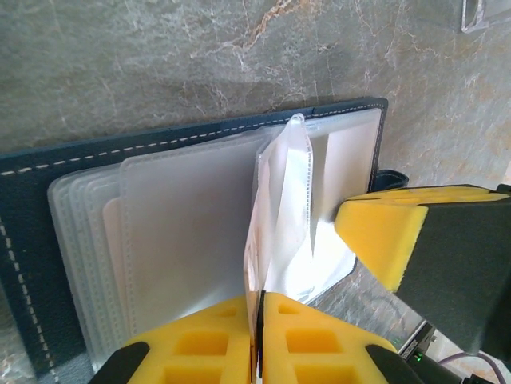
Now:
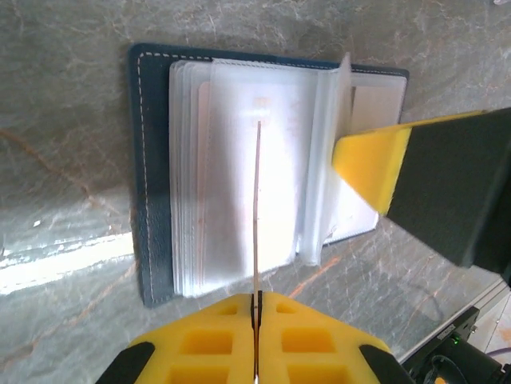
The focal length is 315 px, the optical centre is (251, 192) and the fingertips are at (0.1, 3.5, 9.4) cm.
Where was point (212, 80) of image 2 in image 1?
[124, 191]
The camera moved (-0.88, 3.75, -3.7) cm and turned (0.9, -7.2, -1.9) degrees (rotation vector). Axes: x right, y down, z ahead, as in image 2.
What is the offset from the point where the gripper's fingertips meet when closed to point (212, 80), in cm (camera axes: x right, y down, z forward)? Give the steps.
In image 1: (124, 191)
Lens distortion: small
With the camera's turn undone = (124, 191) rotated by (-0.9, 7.2, 1.9) degrees = (168, 192)
Shift in y = 192 - 80 = 112 px
Pixels from centre = 192 - 192 = 0 px
Depth = (focal length × move down - pixels from centre × move ahead) / shift = (315 × 3.75 - 0 × (-3.7)) / 112 = (1181.25 - 0) / 112 = 1181.25 / 112 = 10.5 cm
Right of the camera = (x - centre x) × depth / focal length = (212 - 251) × 10.5 / 315 = -1.3 cm
Down from the camera = (y - centre y) × depth / focal length = (80 - 192) × 10.5 / 315 = -3.7 cm
From the fingertips = (right, down, depth) - fingertips = (-1.3, -3.7, 10.5) - (0.1, 3.5, 9.4) = (-1.4, -7.2, 1.1) cm
If I closed now, would that point be between the fingertips? no
